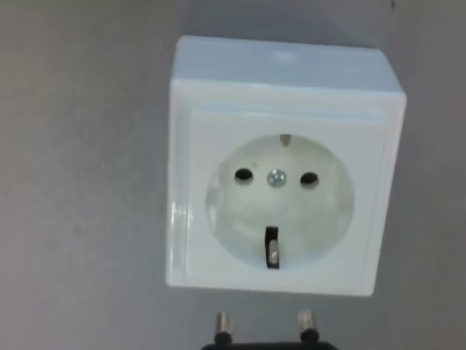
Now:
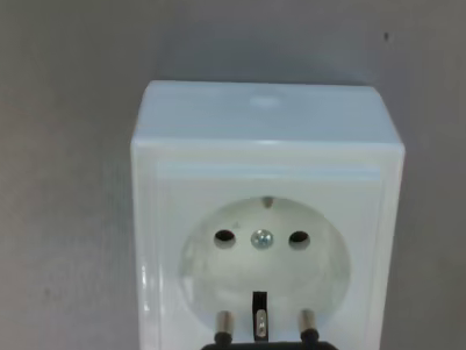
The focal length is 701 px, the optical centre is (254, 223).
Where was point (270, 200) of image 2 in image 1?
[288, 138]
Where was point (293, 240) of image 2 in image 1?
[304, 180]
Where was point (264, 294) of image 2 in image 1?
[275, 229]
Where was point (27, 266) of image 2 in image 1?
[59, 204]
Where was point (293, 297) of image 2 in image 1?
[301, 231]
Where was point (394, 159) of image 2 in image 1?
[397, 106]
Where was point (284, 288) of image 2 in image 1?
[293, 224]
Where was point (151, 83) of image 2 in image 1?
[182, 37]
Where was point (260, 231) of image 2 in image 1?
[275, 171]
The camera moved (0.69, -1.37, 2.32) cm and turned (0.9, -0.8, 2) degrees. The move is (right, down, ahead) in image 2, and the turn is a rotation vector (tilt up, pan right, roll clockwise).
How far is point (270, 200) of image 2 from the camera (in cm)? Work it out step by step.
Match in image 1: (288, 138)
Lens distortion: small
Corrected for the turn = (288, 138) rotated by (-0.9, 0.8, -2) degrees = (295, 148)
Shift in y = 148 - 200 = -52 px
Pixels from centre = 148 - 223 = -75 px
Depth = (focal length × move down - pixels from centre × move ahead) / shift = (701 × (-1.37) - (-75) × 2.32) / (-52) = (-960.37 - (-174)) / (-52) = -786.37 / (-52) = 15.1 cm
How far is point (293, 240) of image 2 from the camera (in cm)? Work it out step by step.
Match in image 1: (304, 180)
Lens distortion: small
Corrected for the turn = (304, 180) rotated by (-0.9, 0.8, -2) degrees = (312, 189)
Shift in y = 189 - 240 = -51 px
Pixels from centre = 189 - 223 = -34 px
Depth = (focal length × move down - pixels from centre × move ahead) / shift = (701 × (-1.37) - (-34) × 2.32) / (-51) = (-960.37 - (-78.88)) / (-51) = -881.49 / (-51) = 17.3 cm
